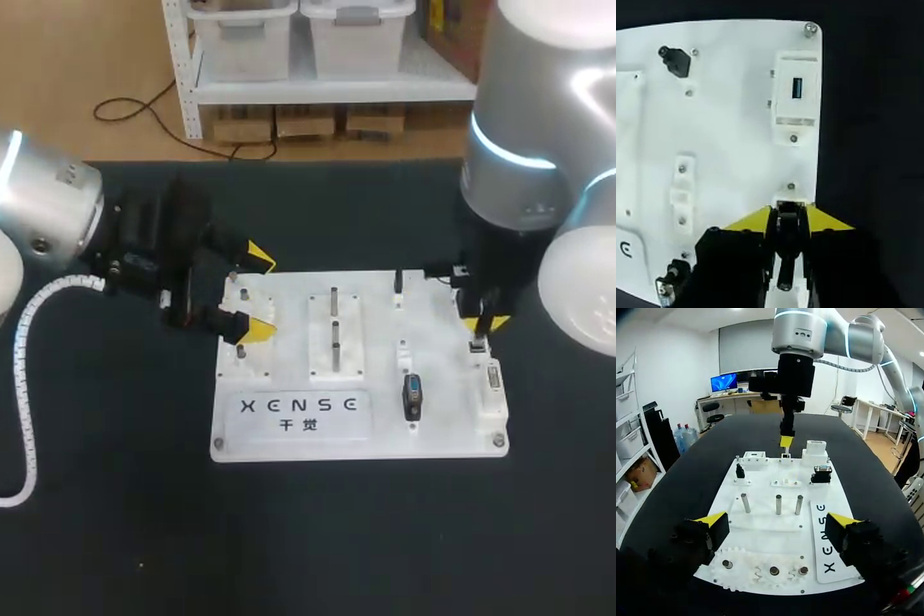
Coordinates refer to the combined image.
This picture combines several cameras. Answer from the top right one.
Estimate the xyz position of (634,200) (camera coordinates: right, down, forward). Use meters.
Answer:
(-0.111, 0.040, 0.168)

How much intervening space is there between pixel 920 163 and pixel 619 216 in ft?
0.832

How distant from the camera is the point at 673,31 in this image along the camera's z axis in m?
0.164

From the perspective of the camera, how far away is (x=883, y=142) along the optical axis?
0.517ft

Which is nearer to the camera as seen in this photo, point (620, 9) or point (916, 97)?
point (916, 97)

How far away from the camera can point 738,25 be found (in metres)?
0.160

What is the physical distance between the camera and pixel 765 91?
158 mm

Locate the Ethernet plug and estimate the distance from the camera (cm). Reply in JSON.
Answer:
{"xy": [787, 248], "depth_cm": 9.4}

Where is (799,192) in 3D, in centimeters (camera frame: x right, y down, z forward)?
(1.9, 2.6, 15.7)

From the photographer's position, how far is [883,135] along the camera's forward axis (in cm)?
15.7

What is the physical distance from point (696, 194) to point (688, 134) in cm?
4.3

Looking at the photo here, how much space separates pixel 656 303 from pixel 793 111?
21.5 cm

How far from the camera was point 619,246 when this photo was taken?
0.173 meters

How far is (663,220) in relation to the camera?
0.168 meters

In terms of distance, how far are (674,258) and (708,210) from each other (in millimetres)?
57

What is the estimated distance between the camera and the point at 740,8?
0.165 meters
